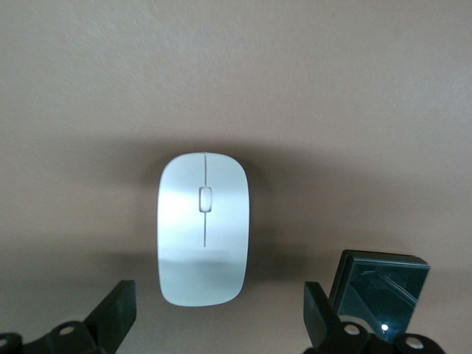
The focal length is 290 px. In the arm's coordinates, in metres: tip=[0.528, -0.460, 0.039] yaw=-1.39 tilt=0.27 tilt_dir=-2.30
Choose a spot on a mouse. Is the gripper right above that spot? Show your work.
Mouse: at (203, 228)
Where the gripper would land: (217, 270)
Gap right in the picture ≈ -0.008 m
Gap up in the picture ≈ 0.029 m
Picture right, in the arm's axes = (cos(yaw), sin(yaw)) = (cos(-1.39), sin(-1.39)) = (0.180, -0.984)
Picture up, in the arm's axes = (-sin(yaw), cos(yaw)) = (0.984, 0.180)
Move = gap right × picture right + gap up × picture up = -0.008 × (0.180, -0.984) + 0.029 × (0.984, 0.180) = (0.027, 0.013) m
Target = tip + move = (0.528, -0.460) + (0.027, 0.013) = (0.555, -0.447) m
Distance to move = √(0.027² + 0.013²) = 0.030 m
Lined up (within 0.02 m)? 0.030 ≥ 0.02, so no
